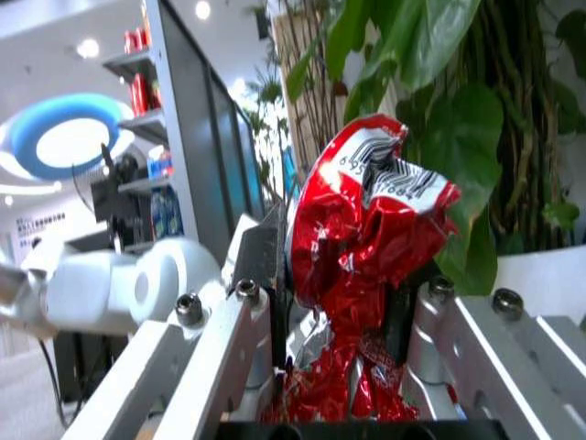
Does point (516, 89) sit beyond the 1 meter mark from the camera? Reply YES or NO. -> NO
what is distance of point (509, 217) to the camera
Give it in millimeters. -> 496 millimeters
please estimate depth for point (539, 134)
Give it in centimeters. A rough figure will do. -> 49 centimeters
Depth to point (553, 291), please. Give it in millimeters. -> 481 millimeters
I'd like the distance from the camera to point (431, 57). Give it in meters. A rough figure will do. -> 0.36 meters
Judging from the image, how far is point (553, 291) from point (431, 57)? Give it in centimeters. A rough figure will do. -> 37 centimeters
